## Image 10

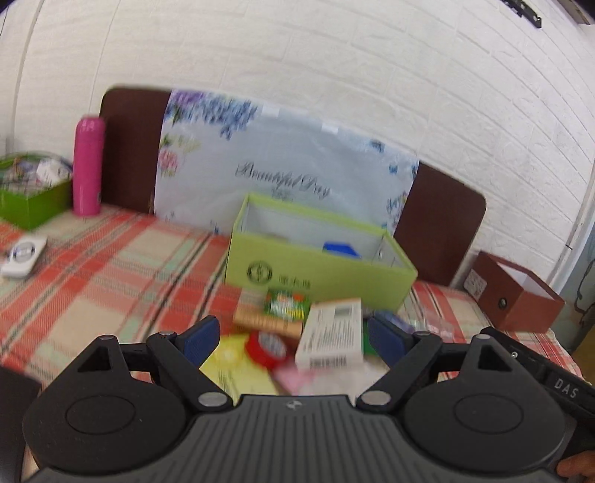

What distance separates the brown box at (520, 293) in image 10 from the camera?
From the lens, the brown box at (520, 293) in image 10 is about 0.422 m away.
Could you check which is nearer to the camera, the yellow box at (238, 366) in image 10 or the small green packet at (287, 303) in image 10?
Between the yellow box at (238, 366) in image 10 and the small green packet at (287, 303) in image 10, the lens is nearest to the yellow box.
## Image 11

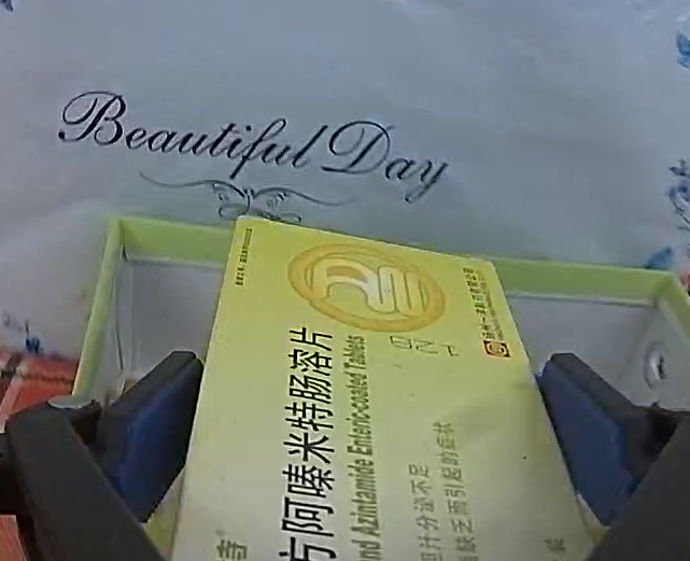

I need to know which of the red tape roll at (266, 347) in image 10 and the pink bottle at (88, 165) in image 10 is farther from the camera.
Of the red tape roll at (266, 347) in image 10 and the pink bottle at (88, 165) in image 10, the one farther from the camera is the pink bottle.
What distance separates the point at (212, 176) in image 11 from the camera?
The distance between the camera and the point at (212, 176) in image 11 comes out to 0.352 m.
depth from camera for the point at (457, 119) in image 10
The distance from the camera to the point at (457, 119) in image 10 is 0.449 m.
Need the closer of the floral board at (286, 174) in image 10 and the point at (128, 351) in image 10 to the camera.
Looking at the floral board at (286, 174) in image 10 and the point at (128, 351) in image 10, what sits nearer the lens is the point at (128, 351) in image 10.
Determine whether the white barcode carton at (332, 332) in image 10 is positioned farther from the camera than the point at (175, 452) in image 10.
Yes.
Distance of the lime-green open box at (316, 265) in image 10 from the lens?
The distance between the camera and the lime-green open box at (316, 265) in image 10 comes out to 0.373 m.
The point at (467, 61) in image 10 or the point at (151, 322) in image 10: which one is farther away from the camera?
Between the point at (467, 61) in image 10 and the point at (151, 322) in image 10, the more distant from the lens is the point at (467, 61) in image 10.
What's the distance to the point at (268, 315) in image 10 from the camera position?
The estimated depth of the point at (268, 315) in image 10 from the camera is 0.317 m.
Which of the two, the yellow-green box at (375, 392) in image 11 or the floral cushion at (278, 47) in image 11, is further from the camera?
Comparing the yellow-green box at (375, 392) in image 11 with the floral cushion at (278, 47) in image 11, the object at greater depth is the floral cushion.
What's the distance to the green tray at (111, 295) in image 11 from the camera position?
Measured from the camera, the green tray at (111, 295) in image 11 is 0.310 m away.
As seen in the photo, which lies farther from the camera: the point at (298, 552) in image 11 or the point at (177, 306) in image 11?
Between the point at (298, 552) in image 11 and the point at (177, 306) in image 11, the object deeper in the scene is the point at (177, 306) in image 11.
